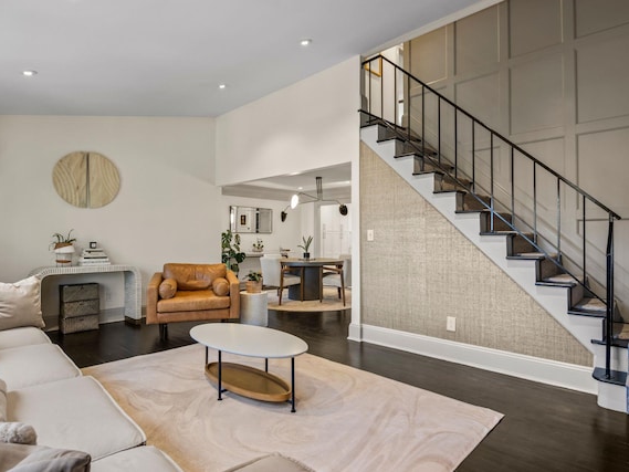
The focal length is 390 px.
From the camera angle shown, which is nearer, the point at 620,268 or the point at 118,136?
the point at 620,268

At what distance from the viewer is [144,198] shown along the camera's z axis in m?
5.63

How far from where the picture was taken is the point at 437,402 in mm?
2624

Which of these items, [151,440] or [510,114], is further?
[510,114]

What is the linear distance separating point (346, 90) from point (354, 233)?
62.9 inches

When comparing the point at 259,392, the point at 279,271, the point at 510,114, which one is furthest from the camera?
the point at 279,271

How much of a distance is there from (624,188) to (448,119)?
1.90 m

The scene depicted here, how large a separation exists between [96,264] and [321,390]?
3.59 meters

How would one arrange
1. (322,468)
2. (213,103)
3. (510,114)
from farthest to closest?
1. (213,103)
2. (510,114)
3. (322,468)

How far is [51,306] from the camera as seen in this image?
16.0 ft

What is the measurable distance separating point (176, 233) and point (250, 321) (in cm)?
194

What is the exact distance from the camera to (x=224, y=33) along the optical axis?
3327 mm

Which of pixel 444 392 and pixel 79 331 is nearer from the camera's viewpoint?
pixel 444 392

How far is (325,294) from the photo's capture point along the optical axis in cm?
755

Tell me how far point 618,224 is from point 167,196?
5494 millimetres

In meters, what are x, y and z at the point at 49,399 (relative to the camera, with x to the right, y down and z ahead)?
(-1.23, 0.76, 1.79)

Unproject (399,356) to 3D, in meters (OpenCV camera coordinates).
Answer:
(0.81, 1.15, 3.68)

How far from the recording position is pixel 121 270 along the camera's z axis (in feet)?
16.4

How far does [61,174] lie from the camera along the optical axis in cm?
504

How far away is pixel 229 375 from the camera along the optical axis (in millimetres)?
2923

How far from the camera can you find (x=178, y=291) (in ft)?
16.0

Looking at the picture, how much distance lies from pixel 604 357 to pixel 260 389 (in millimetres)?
2472

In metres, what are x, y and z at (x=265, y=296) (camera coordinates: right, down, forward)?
(-0.63, 0.79, 5.02)
